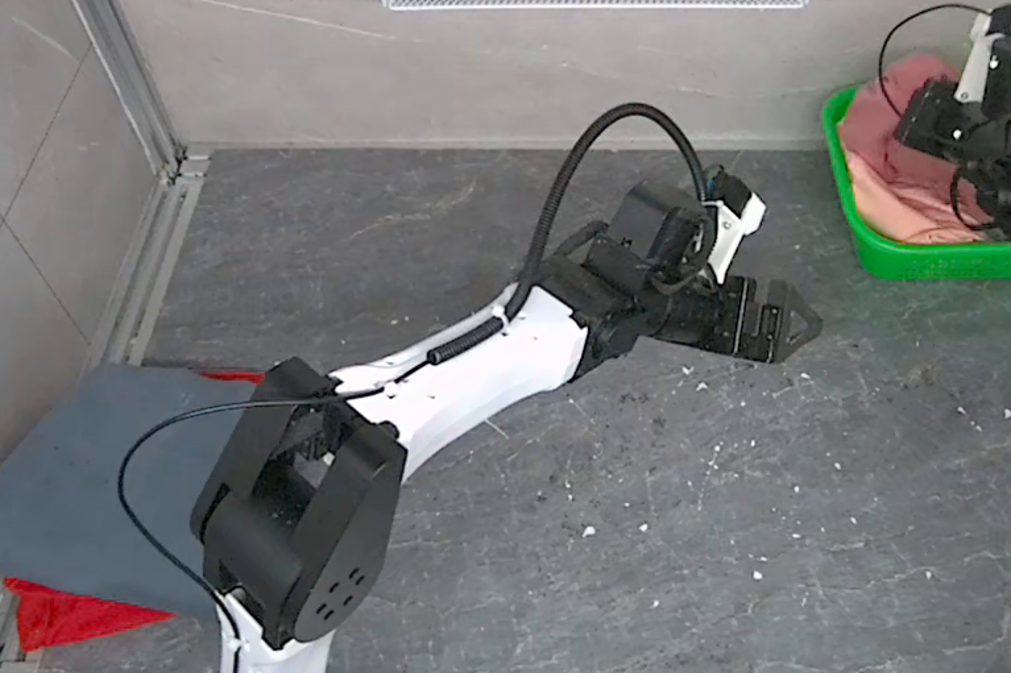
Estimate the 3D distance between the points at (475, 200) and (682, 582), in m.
0.519
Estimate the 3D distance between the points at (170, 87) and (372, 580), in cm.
86.1
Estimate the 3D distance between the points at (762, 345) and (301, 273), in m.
0.579
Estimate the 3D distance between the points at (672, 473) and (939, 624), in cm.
27.2
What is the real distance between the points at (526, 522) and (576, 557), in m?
0.058
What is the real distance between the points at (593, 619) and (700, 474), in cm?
17.6
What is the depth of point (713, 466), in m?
0.956
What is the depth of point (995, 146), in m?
0.744
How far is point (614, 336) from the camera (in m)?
0.661
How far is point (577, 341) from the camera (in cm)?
63.6
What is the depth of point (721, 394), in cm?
100.8
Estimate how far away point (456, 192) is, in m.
1.191
